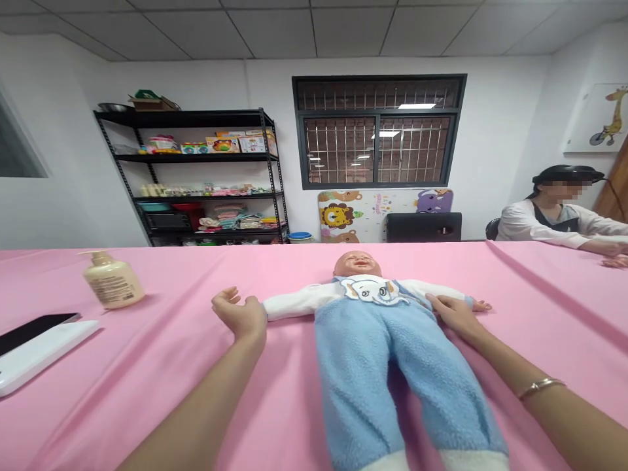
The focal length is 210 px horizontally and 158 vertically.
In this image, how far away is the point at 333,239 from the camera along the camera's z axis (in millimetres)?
2486

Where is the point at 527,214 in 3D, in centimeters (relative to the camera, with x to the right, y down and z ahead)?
(111.9, -14.7, 96.9)

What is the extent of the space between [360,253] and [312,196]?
1.966m

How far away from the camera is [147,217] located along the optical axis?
265.8 cm

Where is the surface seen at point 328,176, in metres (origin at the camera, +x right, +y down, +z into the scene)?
(0.195, -0.968, 2.560)

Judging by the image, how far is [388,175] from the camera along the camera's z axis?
2.650 meters

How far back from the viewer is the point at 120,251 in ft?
3.433

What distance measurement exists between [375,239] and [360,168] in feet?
3.797

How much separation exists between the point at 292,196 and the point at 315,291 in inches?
86.25

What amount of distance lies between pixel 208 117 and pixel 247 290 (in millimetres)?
2251

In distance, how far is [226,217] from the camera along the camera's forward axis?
2.571 m

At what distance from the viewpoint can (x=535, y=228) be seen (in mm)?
875

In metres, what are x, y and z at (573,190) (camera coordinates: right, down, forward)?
(1.316, -0.305, 0.910)

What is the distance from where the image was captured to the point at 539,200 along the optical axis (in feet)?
3.296

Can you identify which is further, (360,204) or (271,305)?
(360,204)

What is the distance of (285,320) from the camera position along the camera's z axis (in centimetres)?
42.4

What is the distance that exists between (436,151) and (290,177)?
1778 mm

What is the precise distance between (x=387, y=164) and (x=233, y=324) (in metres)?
2.922

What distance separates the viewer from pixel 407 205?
237.8cm
